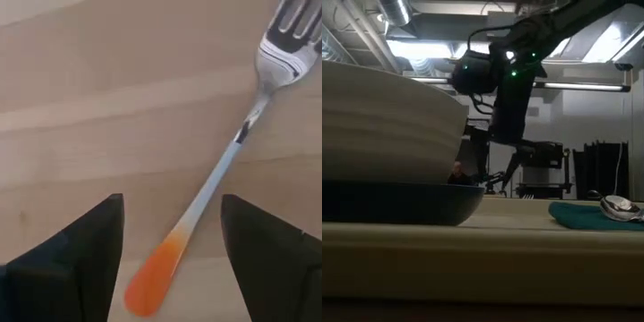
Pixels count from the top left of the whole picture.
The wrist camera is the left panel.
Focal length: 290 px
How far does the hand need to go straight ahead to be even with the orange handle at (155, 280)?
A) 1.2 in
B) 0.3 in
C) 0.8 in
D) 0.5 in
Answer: A
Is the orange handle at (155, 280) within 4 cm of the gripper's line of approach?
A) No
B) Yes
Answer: A
